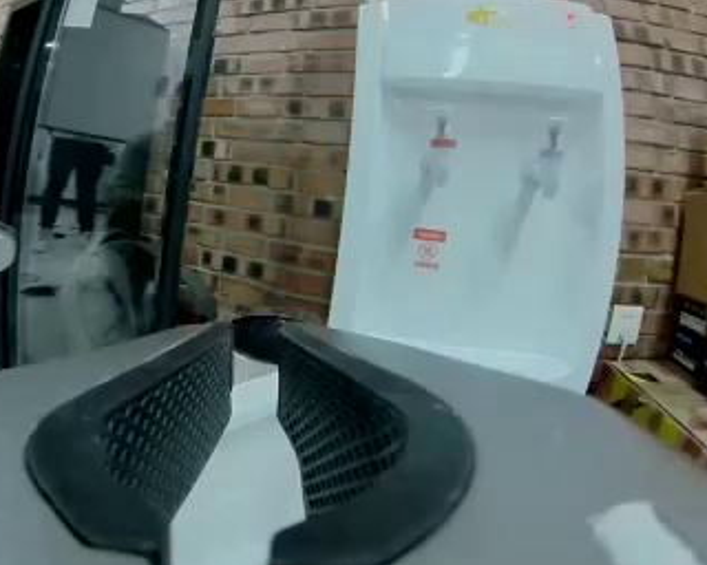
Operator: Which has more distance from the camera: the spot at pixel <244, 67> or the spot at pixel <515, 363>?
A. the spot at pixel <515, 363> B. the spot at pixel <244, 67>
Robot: B. the spot at pixel <244, 67>
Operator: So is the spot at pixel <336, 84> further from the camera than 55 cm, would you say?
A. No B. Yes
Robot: B. Yes
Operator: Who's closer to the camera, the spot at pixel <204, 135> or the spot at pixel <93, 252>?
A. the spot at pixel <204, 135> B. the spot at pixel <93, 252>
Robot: B. the spot at pixel <93, 252>
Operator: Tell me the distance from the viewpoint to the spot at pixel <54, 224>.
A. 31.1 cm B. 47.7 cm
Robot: B. 47.7 cm
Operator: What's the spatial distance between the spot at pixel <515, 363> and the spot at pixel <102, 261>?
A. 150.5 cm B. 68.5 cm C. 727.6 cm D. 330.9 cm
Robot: B. 68.5 cm
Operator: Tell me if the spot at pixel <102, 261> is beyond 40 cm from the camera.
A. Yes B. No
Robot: A. Yes
